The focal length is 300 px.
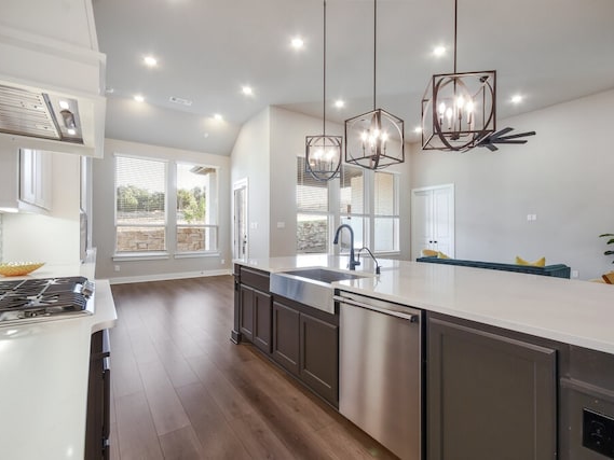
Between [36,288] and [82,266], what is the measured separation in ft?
3.46

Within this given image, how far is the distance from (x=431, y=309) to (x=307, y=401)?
4.33 feet

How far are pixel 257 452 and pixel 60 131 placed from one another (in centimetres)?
199

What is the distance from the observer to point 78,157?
2670 mm

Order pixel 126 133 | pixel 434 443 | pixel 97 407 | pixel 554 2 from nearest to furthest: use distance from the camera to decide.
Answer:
pixel 97 407 → pixel 434 443 → pixel 554 2 → pixel 126 133

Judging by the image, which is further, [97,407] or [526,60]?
[526,60]

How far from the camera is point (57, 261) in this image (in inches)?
101

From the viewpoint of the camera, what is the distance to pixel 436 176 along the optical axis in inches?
295

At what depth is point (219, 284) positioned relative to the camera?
21.2 feet

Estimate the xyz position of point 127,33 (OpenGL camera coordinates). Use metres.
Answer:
(-2.20, 2.42, -3.80)

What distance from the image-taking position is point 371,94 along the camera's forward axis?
17.3 ft

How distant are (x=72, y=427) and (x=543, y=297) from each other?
5.66ft

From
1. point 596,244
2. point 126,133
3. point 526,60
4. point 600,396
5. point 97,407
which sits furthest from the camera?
point 126,133

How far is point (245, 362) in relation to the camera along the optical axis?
9.14ft

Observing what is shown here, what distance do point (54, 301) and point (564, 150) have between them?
7247 millimetres

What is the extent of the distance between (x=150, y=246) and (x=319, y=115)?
190 inches

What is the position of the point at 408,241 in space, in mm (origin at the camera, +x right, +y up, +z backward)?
(2816, -327, -8133)

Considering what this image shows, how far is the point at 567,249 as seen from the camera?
5203mm

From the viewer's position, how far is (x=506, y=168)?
6069mm

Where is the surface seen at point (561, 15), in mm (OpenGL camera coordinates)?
(2791, 2349, -3146)

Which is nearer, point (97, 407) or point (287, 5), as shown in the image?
point (97, 407)

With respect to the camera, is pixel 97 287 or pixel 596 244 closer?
pixel 97 287

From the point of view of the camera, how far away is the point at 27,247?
2.48 m
